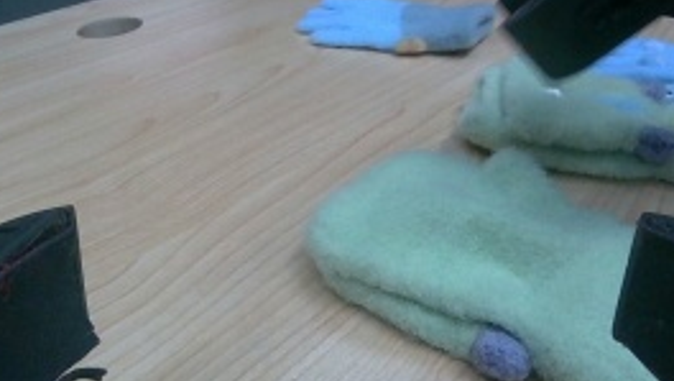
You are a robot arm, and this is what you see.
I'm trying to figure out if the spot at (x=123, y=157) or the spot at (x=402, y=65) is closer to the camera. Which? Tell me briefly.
It's the spot at (x=123, y=157).
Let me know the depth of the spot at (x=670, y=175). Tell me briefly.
Approximately 0.229 metres.
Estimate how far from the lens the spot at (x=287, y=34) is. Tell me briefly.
Looks like 0.391 metres.
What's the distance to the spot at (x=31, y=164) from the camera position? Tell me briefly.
Close to 0.253 metres.
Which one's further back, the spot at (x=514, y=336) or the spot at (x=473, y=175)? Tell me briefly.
I think the spot at (x=473, y=175).
